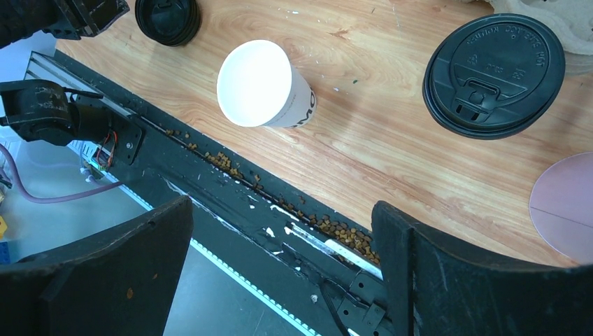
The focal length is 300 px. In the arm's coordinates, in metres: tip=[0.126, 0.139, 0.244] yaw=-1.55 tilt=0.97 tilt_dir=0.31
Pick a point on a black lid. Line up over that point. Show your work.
Black lid: pixel (495, 70)
Going straight down, the gripper lands at: (365, 186)
Offset right in the image ≈ 0.115 m
Offset up in the image ≈ 0.087 m
Image right, in the arm's axes = (cos(yaw), sin(yaw)) = (cos(-1.55), sin(-1.55)) = (0.021, -1.000)
Image up, in the arm's axes = (-sin(yaw), cos(yaw)) = (1.000, 0.021)
Move = offset right * image right + offset up * image up = 0.115 * (0.021, -1.000) + 0.087 * (1.000, 0.021) = (0.089, -0.113) m
Target = tip + move = (0.126, 0.139) + (0.089, -0.113) = (0.215, 0.026) m
Distance to move = sqrt(0.089^2 + (-0.113)^2) = 0.144 m
Lined up already (within 0.02 m)? 0.144 >= 0.02, so no
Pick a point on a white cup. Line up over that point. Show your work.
White cup: pixel (264, 92)
Going straight down, the gripper lands at: (365, 186)
Offset right in the image ≈ -0.078 m
Offset up in the image ≈ 0.097 m
Image right, in the arm's axes = (cos(yaw), sin(yaw)) = (cos(-1.55), sin(-1.55)) = (0.021, -1.000)
Image up, in the arm's axes = (-sin(yaw), cos(yaw)) = (1.000, 0.021)
Move = offset right * image right + offset up * image up = -0.078 * (0.021, -1.000) + 0.097 * (1.000, 0.021) = (0.095, 0.080) m
Target = tip + move = (0.126, 0.139) + (0.095, 0.080) = (0.221, 0.219) m
Distance to move = sqrt(0.095^2 + 0.080^2) = 0.124 m
Lined up already (within 0.02 m)? 0.124 >= 0.02, so no
